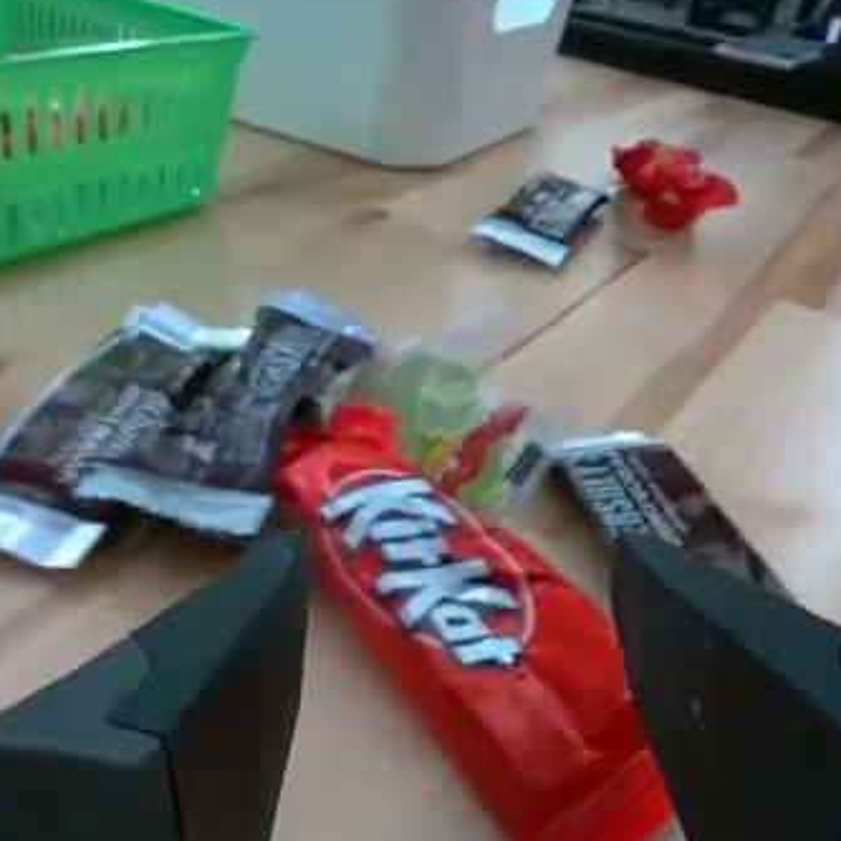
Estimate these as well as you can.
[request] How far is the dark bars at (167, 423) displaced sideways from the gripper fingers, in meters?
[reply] 0.053 meters to the left, approximately.
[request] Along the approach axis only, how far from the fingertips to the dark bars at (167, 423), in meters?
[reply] About 0.053 meters.
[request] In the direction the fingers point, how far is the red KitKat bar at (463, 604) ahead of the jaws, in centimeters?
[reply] Estimated 1.1 centimeters.
